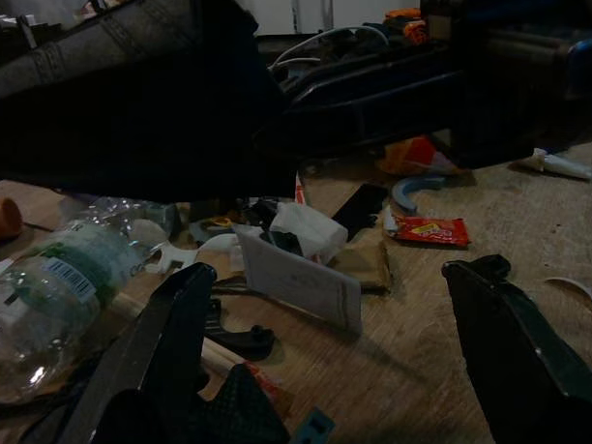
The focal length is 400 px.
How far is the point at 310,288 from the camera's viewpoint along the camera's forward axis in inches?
8.79

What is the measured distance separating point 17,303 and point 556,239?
13.71 inches

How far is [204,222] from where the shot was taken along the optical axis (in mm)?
321

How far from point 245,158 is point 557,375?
0.326ft

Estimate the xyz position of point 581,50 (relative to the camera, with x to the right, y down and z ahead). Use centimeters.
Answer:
(6.3, -3.8, 8.4)

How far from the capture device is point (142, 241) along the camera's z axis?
293 millimetres

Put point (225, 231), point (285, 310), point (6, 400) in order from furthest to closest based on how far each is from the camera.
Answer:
1. point (225, 231)
2. point (285, 310)
3. point (6, 400)

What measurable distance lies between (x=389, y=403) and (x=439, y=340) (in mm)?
54

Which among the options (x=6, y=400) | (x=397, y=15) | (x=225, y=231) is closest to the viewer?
(x=6, y=400)

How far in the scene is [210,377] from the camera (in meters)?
0.204

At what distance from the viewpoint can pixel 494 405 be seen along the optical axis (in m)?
0.080

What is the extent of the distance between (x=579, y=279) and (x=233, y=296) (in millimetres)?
230

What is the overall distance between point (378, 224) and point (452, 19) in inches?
8.34

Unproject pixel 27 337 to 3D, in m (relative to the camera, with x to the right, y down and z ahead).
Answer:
(-0.130, 0.056, 0.189)

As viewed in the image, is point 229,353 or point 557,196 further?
point 557,196

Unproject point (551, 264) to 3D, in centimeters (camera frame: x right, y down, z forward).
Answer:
(17.8, 3.0, 26.6)

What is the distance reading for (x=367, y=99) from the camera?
0.119 metres

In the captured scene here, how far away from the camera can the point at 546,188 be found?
353mm

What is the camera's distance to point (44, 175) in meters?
0.128

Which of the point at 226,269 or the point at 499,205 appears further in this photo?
the point at 499,205

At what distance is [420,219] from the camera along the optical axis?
0.315 metres
